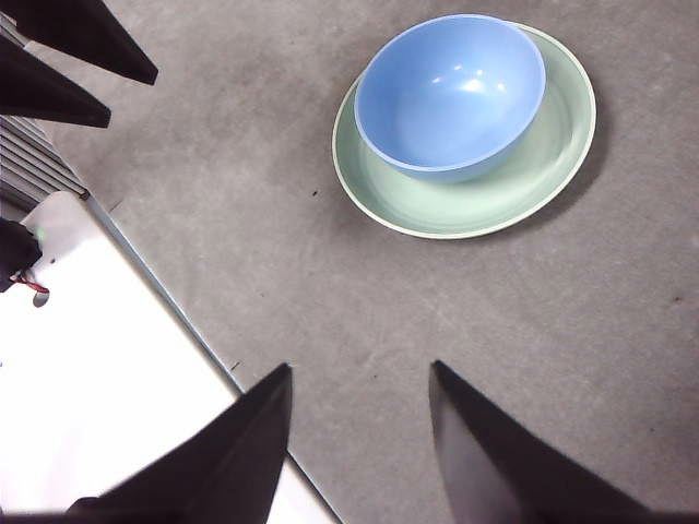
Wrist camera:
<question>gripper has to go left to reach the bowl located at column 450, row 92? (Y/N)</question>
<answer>N</answer>
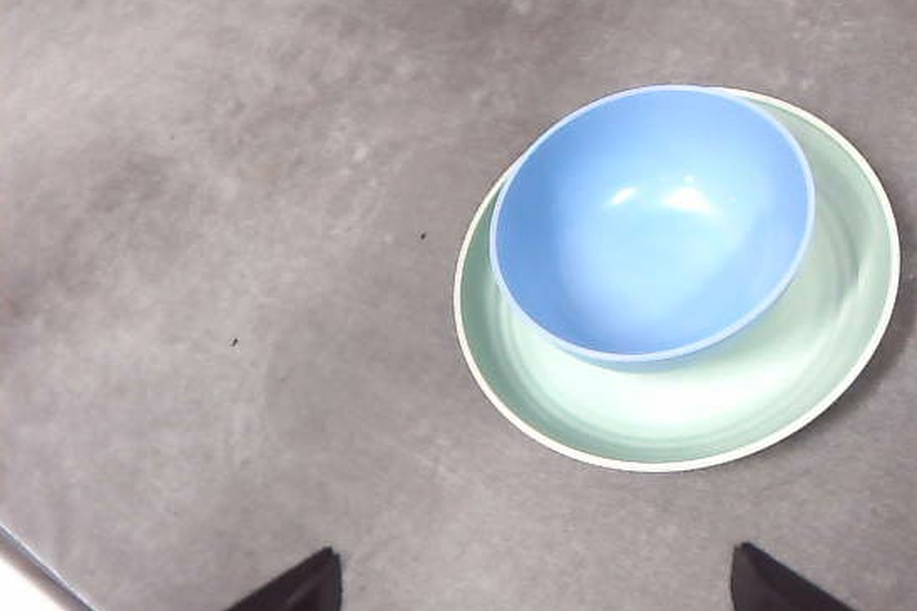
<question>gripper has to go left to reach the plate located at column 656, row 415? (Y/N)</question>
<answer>N</answer>
